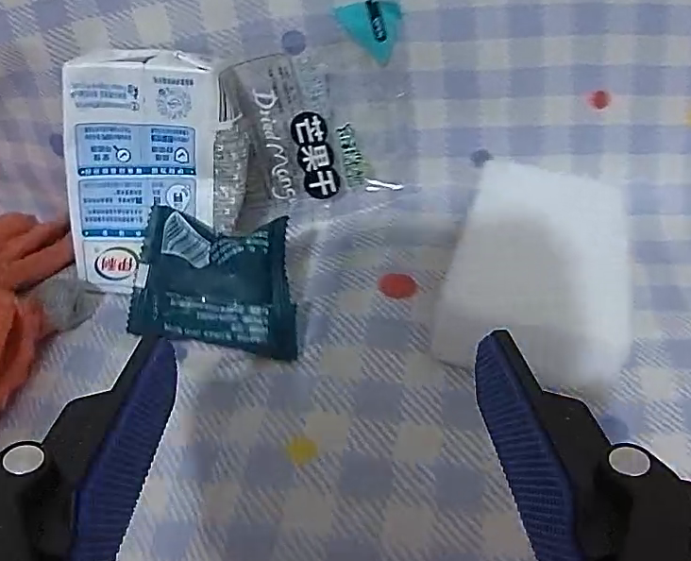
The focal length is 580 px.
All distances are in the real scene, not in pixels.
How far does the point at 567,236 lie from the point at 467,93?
3.30 inches

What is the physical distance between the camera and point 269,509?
17.2 centimetres

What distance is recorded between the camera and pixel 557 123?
0.844 feet

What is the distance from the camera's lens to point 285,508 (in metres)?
0.17

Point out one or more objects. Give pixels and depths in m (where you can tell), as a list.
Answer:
- small teal scrap (370, 25): 0.235 m
- dark teal wrapper (213, 291): 0.218 m
- white sponge (533, 253): 0.212 m
- clear printed packet (306, 141)

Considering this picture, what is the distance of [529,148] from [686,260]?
9.5 cm

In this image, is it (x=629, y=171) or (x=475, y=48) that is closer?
(x=475, y=48)

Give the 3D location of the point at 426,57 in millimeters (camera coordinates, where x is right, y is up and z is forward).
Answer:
(37, 98, 243)

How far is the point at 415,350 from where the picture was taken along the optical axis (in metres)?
0.22

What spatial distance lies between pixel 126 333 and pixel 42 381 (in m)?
0.04

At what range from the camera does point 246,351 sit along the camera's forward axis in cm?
21.9

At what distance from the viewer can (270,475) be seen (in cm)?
18.1

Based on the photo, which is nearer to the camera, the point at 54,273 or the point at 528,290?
the point at 528,290

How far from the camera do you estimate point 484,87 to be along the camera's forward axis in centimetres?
25.0

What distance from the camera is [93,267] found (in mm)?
248

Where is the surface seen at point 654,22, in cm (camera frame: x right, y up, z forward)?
(14.1, 11.0, 21.5)

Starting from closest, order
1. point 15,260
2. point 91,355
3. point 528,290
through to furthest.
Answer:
1. point 528,290
2. point 91,355
3. point 15,260

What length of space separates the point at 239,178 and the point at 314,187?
44 mm
